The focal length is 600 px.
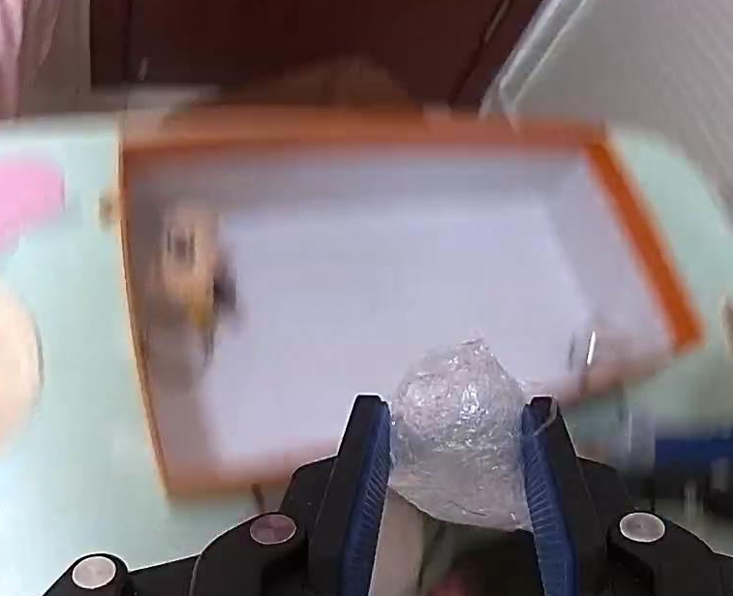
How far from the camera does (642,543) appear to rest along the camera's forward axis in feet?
0.23

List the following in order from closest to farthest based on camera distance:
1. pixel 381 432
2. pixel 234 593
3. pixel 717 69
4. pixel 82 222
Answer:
pixel 234 593 < pixel 381 432 < pixel 82 222 < pixel 717 69

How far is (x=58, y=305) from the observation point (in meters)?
0.24

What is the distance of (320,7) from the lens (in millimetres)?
930

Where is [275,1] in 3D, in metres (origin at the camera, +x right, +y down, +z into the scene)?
(-0.165, -0.489, 0.903)

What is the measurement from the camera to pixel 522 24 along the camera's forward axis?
1.01 metres

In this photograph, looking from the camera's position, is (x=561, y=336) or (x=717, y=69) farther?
(x=717, y=69)

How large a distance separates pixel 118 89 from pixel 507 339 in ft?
3.19

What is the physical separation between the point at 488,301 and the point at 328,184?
3.91 inches

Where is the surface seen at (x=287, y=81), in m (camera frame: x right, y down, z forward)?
(-0.122, -0.312, 0.827)

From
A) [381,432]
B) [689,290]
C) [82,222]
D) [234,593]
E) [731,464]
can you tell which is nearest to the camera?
[234,593]

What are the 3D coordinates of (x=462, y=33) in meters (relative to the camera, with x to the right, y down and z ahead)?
(0.169, -0.491, 1.022)

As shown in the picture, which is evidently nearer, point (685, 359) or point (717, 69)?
point (685, 359)

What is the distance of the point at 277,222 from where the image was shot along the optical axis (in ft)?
0.92

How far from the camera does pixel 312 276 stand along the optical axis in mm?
275

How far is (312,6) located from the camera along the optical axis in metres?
0.93

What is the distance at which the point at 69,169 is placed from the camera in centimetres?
26.6

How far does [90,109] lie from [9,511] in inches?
37.15

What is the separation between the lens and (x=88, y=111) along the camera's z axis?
0.95 meters

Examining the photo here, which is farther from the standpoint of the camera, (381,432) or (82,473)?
(82,473)

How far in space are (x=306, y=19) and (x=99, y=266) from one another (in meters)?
0.84

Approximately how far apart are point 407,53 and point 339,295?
2.962 feet

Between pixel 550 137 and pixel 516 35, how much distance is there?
878 mm
